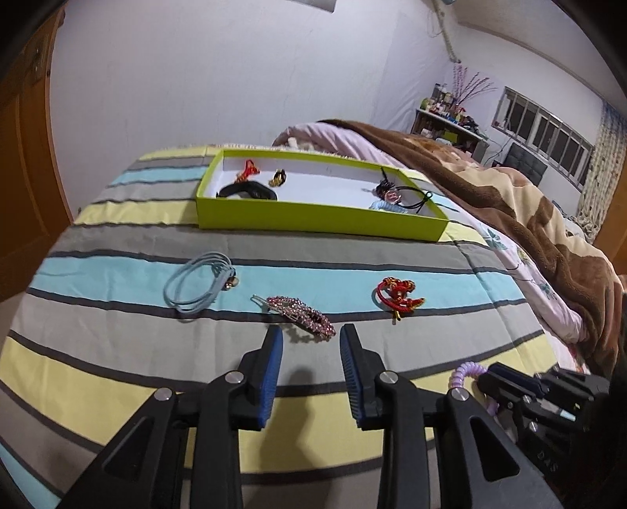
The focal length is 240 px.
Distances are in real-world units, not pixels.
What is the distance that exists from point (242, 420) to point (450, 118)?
278.5 centimetres

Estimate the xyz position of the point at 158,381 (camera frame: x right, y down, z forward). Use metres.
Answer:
(-0.090, 0.066, 0.110)

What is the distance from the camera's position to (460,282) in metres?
0.226

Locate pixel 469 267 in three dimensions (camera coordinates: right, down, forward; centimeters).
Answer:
(19.6, -0.2, 24.9)

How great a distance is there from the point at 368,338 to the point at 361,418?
98 mm

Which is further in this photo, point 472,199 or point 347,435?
point 472,199

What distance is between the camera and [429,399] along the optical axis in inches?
2.71

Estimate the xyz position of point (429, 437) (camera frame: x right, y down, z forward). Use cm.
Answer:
(7.6, 10.7, 11.2)

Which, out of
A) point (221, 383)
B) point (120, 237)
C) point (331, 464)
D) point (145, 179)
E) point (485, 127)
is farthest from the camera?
point (485, 127)

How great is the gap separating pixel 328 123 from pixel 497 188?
60.6cm

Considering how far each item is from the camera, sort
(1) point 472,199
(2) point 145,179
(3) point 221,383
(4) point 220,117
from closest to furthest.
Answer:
(3) point 221,383 < (2) point 145,179 < (1) point 472,199 < (4) point 220,117

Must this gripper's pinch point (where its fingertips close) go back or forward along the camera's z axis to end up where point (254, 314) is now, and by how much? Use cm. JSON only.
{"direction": "forward", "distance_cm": 2.9}

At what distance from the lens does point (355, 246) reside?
0.232m

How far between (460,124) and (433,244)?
97.47 inches

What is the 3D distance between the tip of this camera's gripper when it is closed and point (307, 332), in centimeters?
2.7

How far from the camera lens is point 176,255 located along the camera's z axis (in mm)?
181

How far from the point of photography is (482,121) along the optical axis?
166.2 centimetres

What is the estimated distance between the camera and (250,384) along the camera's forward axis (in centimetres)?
7.5

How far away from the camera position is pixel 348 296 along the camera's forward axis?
186mm

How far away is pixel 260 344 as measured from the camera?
0.472ft

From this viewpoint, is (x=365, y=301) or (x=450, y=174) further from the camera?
(x=450, y=174)

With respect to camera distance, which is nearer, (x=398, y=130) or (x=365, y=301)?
(x=365, y=301)

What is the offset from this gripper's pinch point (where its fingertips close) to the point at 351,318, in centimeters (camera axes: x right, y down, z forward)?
(3.0, 0.1, 4.1)

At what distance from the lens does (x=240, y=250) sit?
20.0 centimetres

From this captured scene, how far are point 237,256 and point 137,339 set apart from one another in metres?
0.104

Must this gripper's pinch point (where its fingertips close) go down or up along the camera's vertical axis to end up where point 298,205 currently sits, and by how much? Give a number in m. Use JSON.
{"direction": "up", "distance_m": 0.092}

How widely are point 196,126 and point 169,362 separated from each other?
48.79 inches
